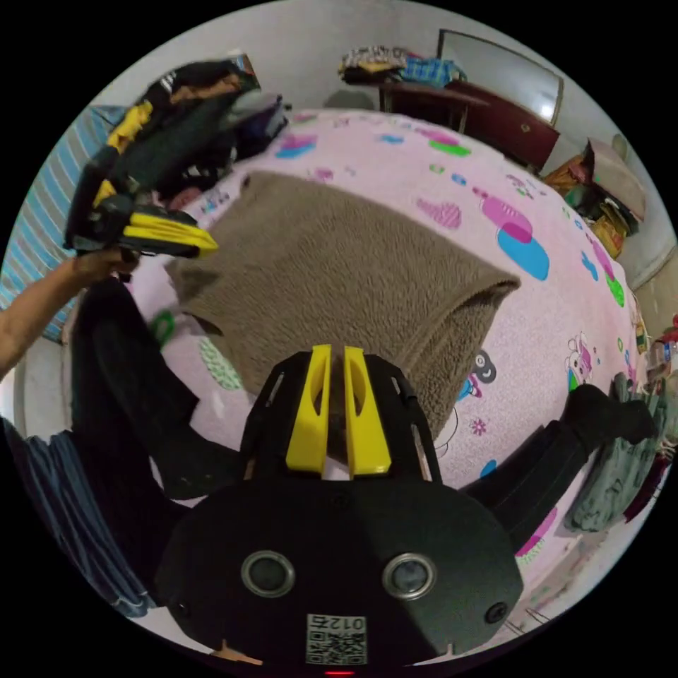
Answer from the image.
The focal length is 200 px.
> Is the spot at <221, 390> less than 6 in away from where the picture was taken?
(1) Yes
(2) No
(2)
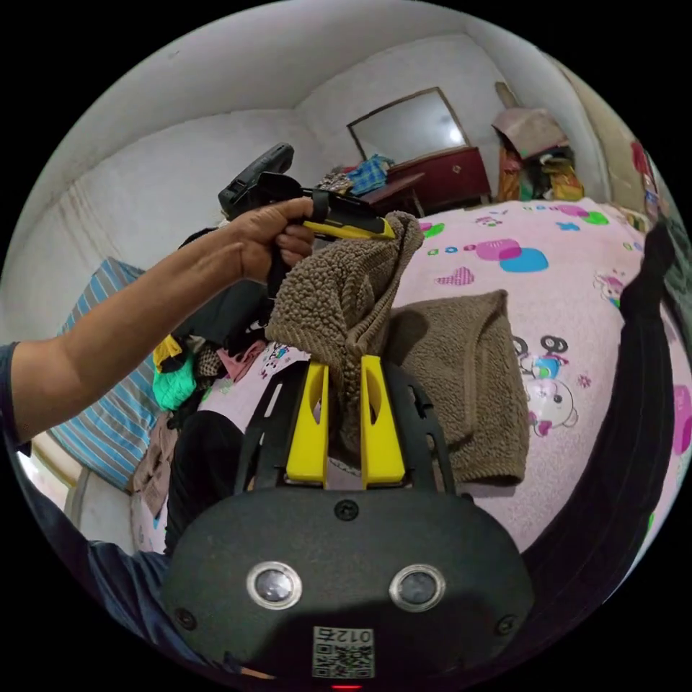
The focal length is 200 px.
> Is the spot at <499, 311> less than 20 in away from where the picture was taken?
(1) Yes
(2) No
(1)
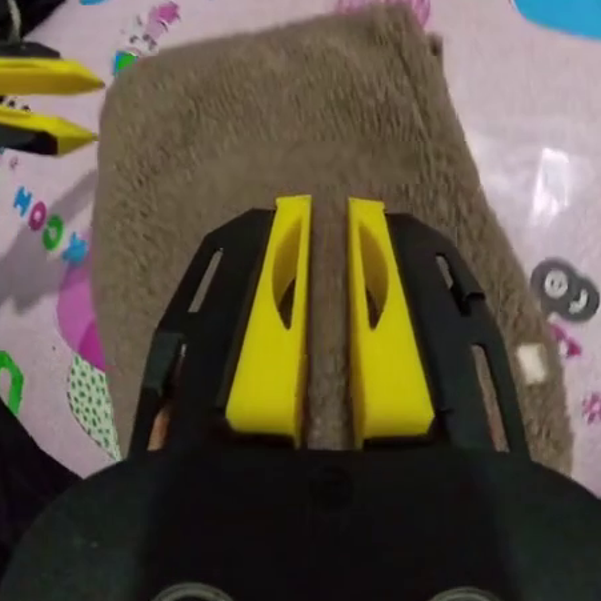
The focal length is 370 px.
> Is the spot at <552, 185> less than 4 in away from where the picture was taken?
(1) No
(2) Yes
(1)
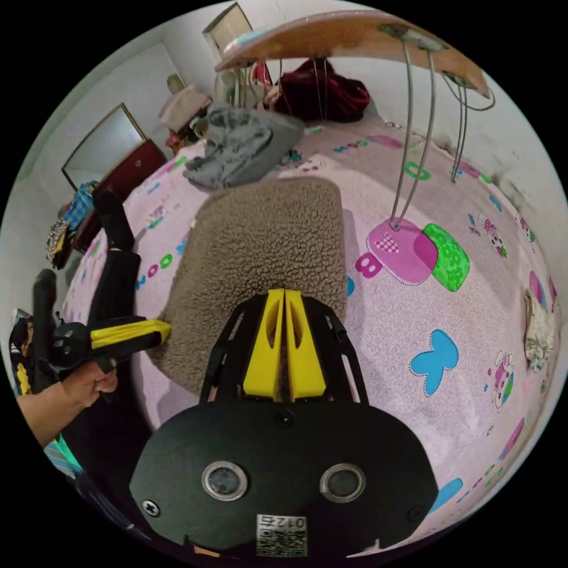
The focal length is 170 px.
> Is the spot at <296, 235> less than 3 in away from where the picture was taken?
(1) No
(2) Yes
(1)
